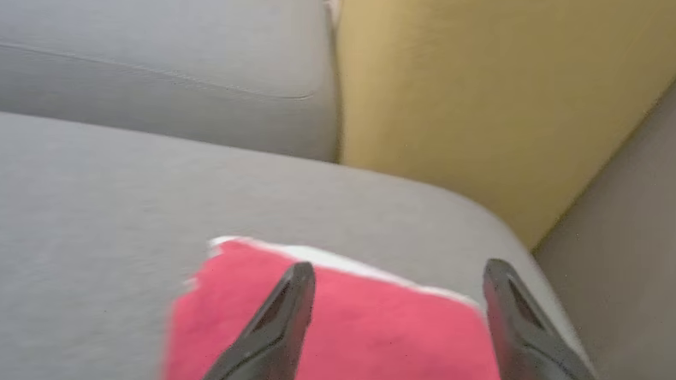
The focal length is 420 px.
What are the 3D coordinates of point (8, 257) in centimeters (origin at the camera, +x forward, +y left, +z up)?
(22.2, 16.2, -3.4)

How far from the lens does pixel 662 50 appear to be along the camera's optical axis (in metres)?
0.392

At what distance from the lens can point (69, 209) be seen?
25.9 cm

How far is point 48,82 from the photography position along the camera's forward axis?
44.7cm

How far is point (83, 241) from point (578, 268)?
20.64 inches

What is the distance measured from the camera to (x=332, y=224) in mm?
318

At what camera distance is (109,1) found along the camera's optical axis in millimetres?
519

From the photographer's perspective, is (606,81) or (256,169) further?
(606,81)

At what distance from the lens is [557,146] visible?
456 mm

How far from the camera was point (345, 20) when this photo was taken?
1.890 feet

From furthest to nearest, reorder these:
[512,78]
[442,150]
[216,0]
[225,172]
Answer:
[216,0]
[442,150]
[512,78]
[225,172]

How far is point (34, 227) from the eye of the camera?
0.792ft

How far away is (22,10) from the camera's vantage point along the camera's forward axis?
466mm

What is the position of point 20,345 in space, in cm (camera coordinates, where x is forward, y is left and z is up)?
(18.8, 13.7, -6.7)

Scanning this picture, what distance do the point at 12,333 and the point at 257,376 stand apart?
176mm

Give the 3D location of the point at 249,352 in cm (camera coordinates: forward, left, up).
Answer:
(7.9, 1.7, -3.1)

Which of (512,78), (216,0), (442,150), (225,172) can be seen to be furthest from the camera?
(216,0)

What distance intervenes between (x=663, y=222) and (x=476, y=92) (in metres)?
0.249

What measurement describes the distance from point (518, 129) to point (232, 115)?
31.1cm

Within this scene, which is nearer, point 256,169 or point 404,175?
point 256,169

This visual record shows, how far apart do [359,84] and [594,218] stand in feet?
1.095

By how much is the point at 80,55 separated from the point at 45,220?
266 millimetres

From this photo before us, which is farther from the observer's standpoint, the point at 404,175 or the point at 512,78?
the point at 404,175
